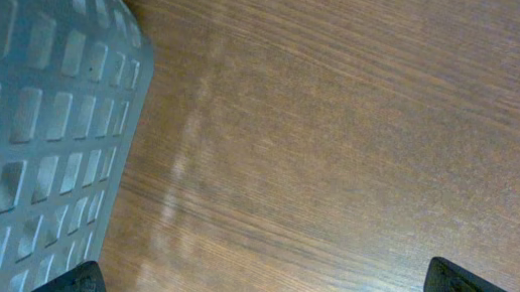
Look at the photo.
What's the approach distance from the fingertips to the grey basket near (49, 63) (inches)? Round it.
4
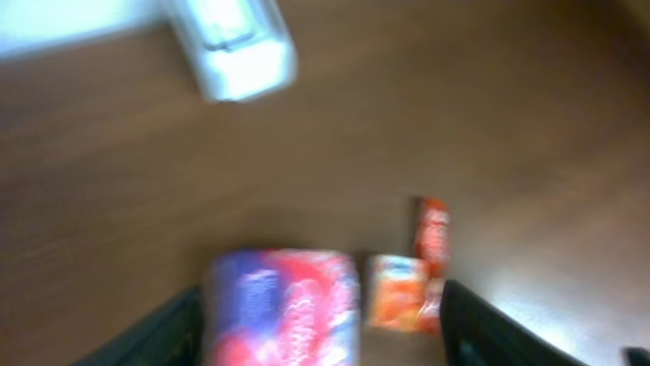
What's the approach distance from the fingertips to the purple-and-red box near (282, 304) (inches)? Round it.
6
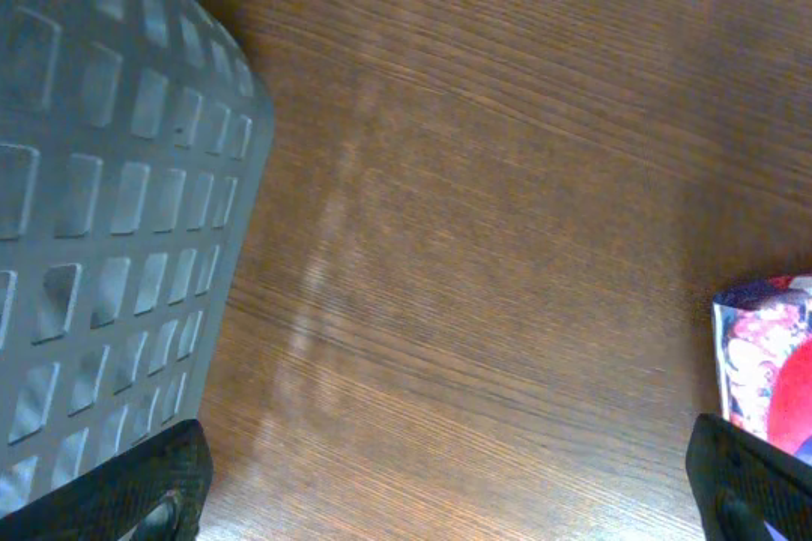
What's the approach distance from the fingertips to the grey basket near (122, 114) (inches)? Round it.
4
